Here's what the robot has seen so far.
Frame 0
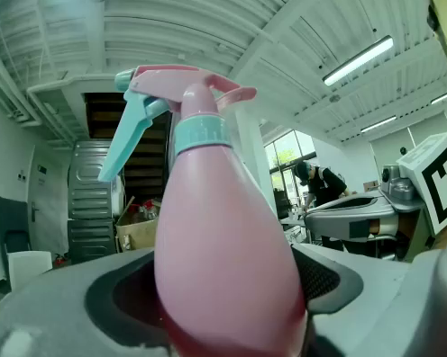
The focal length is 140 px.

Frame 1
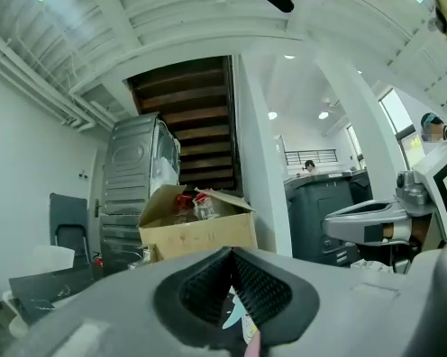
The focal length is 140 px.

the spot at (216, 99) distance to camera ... 161 centimetres
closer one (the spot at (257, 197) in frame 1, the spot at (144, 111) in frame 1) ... the spot at (257, 197) in frame 1
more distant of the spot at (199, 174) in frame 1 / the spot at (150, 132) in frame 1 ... the spot at (199, 174) in frame 1
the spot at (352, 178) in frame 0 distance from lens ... 372 centimetres
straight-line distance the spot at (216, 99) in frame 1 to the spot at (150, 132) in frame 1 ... 102 centimetres
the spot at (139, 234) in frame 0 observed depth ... 96 centimetres
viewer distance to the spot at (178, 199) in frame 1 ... 94 centimetres
